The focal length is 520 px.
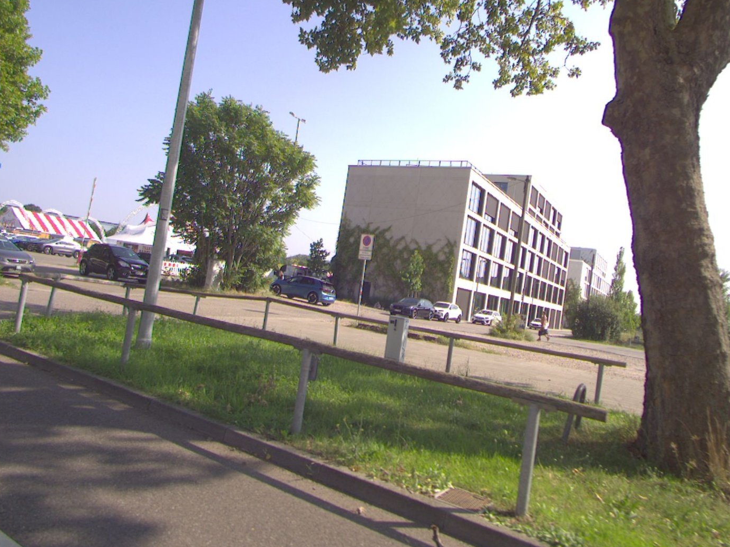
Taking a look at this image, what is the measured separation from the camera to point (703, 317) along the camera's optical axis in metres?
4.81

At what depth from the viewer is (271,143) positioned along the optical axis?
24.8 metres

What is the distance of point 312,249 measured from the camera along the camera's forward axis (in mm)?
52189

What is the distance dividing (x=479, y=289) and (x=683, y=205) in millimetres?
51718

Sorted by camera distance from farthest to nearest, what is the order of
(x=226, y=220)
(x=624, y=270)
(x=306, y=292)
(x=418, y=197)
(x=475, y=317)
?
(x=624, y=270)
(x=418, y=197)
(x=475, y=317)
(x=306, y=292)
(x=226, y=220)

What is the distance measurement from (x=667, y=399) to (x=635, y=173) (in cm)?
223

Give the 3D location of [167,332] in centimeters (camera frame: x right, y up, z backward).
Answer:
(-307, -88, -822)

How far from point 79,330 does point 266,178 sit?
19.6 m

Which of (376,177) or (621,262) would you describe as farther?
(621,262)

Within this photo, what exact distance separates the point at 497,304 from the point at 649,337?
192ft

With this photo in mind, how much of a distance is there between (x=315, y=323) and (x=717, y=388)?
13205 mm

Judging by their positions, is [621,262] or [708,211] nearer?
[708,211]

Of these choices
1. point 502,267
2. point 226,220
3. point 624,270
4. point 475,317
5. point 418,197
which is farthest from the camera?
point 624,270

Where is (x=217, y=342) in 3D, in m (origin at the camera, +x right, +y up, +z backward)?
(-2.34, -1.06, -8.37)

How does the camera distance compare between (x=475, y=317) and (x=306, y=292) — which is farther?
(x=475, y=317)

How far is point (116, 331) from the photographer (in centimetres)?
764

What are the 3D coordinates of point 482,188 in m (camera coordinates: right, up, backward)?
(12.21, 8.50, -53.66)

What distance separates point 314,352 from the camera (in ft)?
29.0

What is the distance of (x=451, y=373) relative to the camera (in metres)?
9.09

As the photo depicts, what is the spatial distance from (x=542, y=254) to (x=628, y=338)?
23694mm

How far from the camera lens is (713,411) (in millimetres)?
4695

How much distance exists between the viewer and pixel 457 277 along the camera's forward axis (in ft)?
165

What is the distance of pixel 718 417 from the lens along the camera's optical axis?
183 inches
